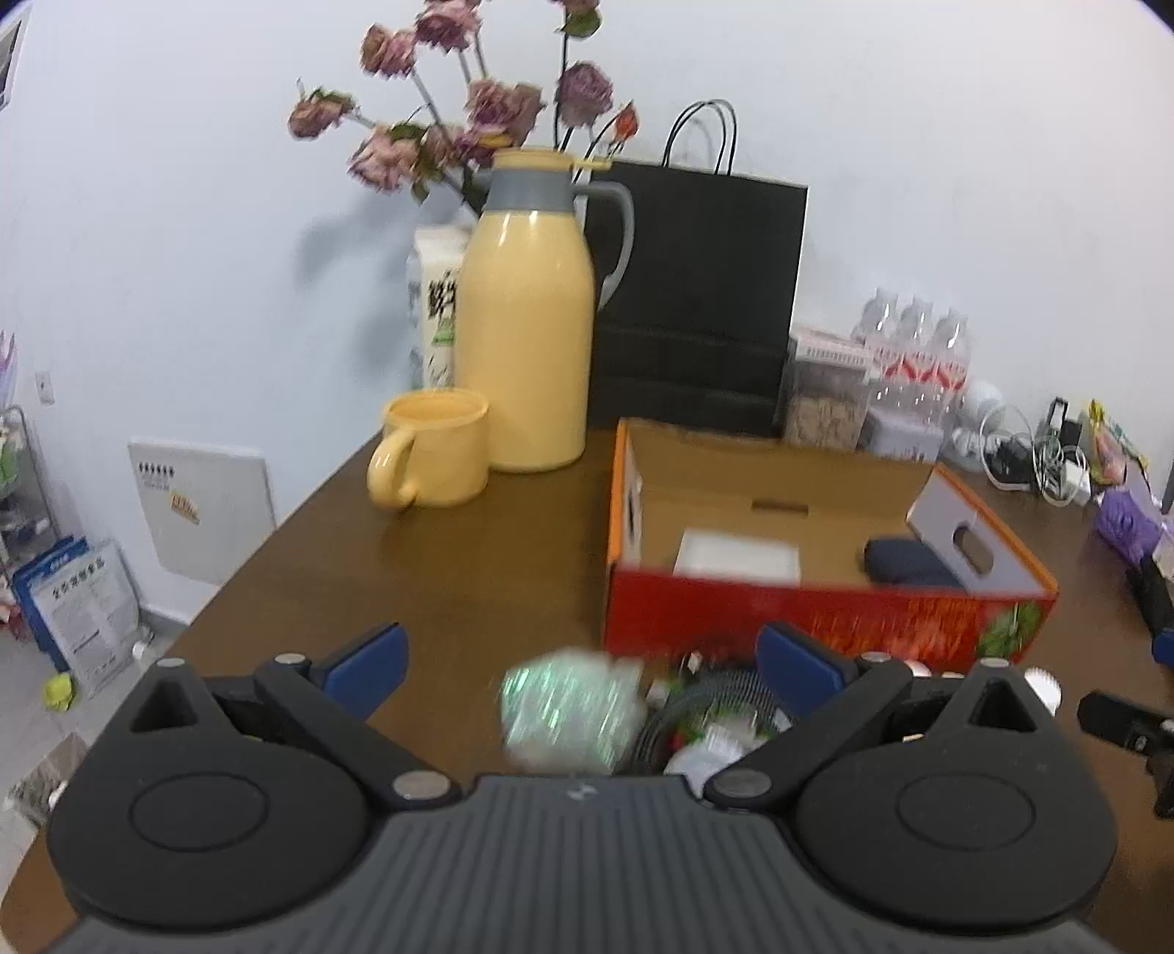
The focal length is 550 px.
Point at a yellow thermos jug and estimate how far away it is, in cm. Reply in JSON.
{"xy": [527, 279], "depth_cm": 46.7}
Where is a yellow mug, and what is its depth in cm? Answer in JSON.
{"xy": [430, 459], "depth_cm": 45.0}
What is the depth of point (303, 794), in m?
0.052
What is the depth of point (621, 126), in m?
0.428
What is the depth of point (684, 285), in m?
0.597
